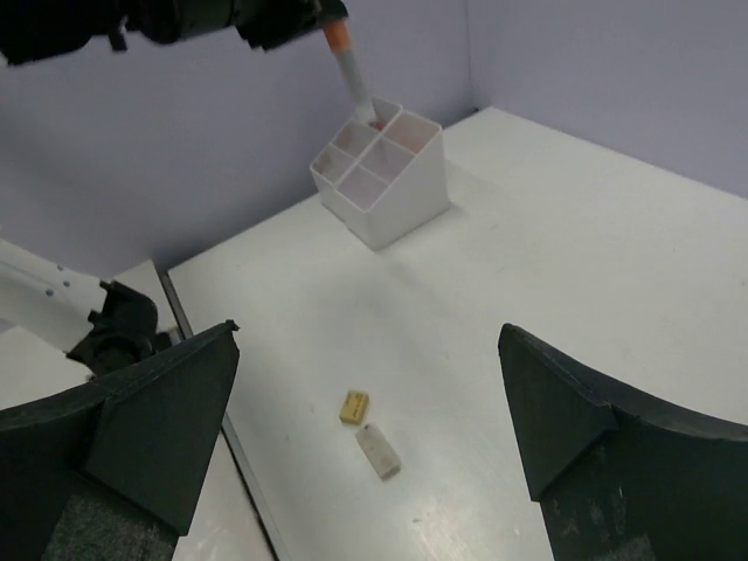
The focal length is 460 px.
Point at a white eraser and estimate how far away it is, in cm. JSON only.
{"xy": [386, 462], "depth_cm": 43.7}
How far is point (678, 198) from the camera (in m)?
0.63
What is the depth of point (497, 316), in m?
0.55
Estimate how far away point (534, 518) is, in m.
0.38
